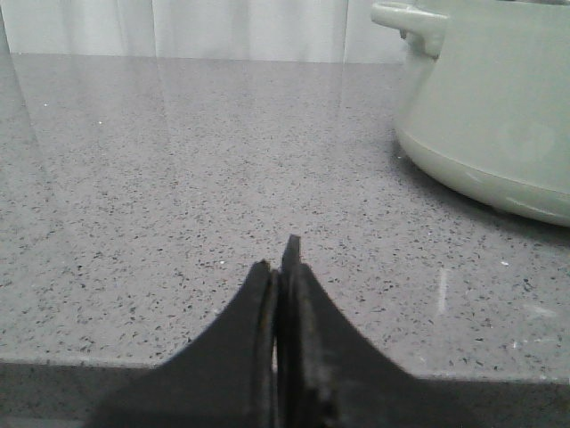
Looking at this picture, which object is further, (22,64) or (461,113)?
(22,64)

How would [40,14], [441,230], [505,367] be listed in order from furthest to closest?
1. [40,14]
2. [441,230]
3. [505,367]

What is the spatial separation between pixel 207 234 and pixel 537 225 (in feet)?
0.698

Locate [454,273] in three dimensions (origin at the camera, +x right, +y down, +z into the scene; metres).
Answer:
(0.092, 0.043, 0.241)

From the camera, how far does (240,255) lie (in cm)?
25.2

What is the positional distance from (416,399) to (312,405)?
0.57 inches

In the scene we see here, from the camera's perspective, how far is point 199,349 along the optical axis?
6.8 centimetres

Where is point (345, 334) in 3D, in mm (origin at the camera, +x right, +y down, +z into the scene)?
(10, 25, 77)

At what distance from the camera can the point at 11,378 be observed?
0.186 metres

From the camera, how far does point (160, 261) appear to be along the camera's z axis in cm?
24.6

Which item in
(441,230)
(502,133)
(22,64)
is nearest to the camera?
(502,133)

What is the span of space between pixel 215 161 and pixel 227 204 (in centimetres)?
7.9

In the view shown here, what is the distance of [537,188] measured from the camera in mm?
254

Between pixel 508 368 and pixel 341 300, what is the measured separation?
0.250 ft

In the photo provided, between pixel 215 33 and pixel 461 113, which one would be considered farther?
pixel 215 33

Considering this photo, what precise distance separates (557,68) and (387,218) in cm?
12.6

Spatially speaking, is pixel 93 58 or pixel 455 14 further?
pixel 93 58

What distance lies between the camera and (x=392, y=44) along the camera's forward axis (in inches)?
29.16

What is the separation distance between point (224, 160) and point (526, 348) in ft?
0.845

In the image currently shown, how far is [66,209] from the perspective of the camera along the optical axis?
0.970ft

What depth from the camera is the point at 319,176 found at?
0.349 m

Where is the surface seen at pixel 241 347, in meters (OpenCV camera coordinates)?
(-0.007, 0.024, 0.070)

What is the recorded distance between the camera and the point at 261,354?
0.078 meters
